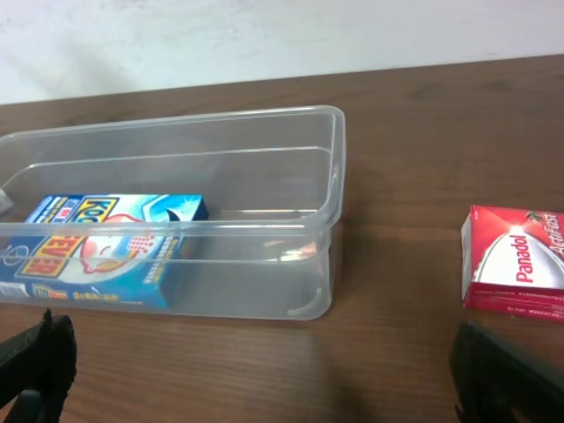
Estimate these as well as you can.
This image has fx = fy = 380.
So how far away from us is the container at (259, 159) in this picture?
12.5 inches, roughly.
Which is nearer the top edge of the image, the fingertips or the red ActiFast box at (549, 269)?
The red ActiFast box at (549, 269) is closer to the top edge than the fingertips.
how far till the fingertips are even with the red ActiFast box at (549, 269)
Roughly 4.5 inches.
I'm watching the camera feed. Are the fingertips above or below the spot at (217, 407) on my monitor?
In the image, the fingertips are above the spot at (217, 407).
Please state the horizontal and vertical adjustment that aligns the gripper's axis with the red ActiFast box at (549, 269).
The gripper should go 6.5 inches right and 2.0 inches down.
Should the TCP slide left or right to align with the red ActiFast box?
From what I can see, right.
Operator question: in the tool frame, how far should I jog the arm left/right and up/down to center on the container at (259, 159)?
The alignment correction needed for the container at (259, 159) in the gripper's own frame is 0.2 inches left and 0.9 inches down.
